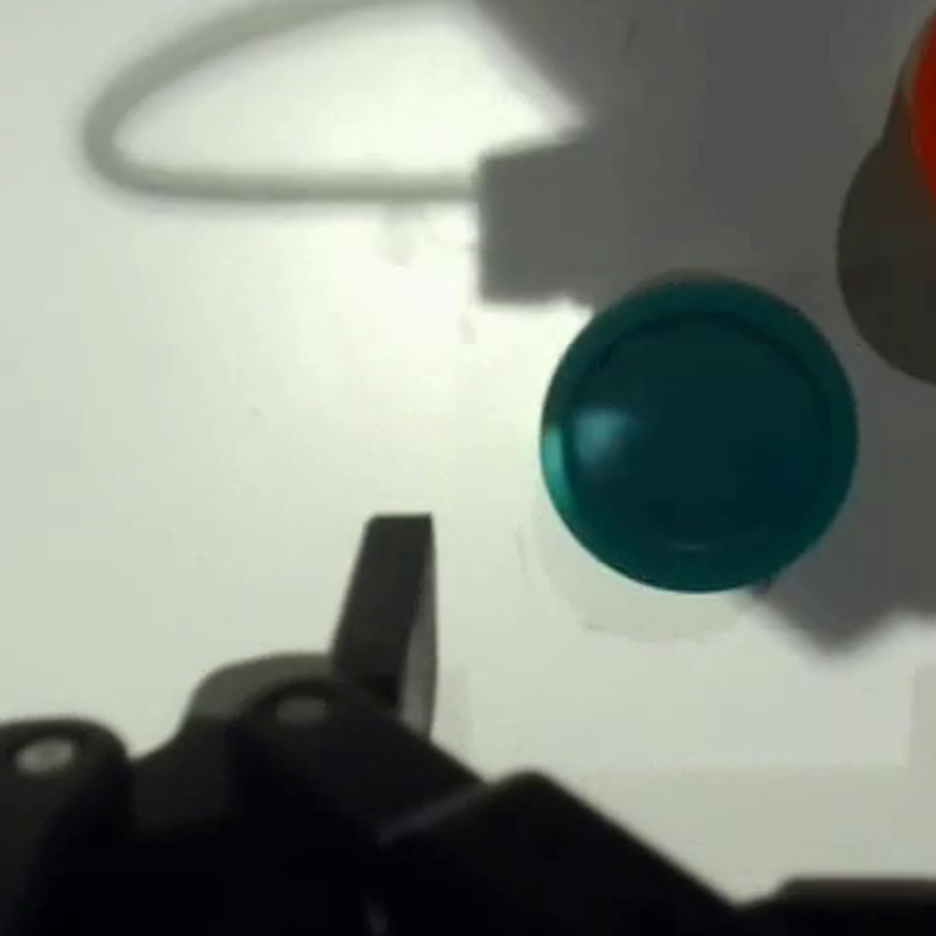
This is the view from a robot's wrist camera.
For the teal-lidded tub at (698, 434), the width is 5.0 cm.
